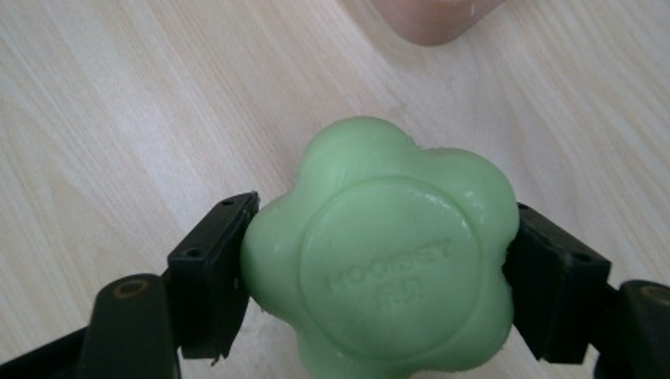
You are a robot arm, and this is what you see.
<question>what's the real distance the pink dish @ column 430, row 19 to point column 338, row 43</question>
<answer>Measured in 3D, the distance from the pink dish @ column 430, row 19 to point column 338, row 43 is 4.1 centimeters.</answer>
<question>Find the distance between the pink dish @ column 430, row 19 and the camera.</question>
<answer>The pink dish @ column 430, row 19 is at a depth of 13.3 centimeters.</answer>
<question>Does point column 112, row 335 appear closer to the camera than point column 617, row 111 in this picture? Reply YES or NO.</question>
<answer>YES.</answer>
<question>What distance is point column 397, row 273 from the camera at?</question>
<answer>Point column 397, row 273 lies at roughly 6.8 centimeters from the camera.</answer>
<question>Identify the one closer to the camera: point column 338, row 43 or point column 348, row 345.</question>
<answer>Weighing point column 338, row 43 against point column 348, row 345 for camera distance, the nearer is point column 348, row 345.</answer>
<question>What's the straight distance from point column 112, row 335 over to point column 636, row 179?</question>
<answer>Going straight from point column 112, row 335 to point column 636, row 179 covers 19.7 centimeters.</answer>
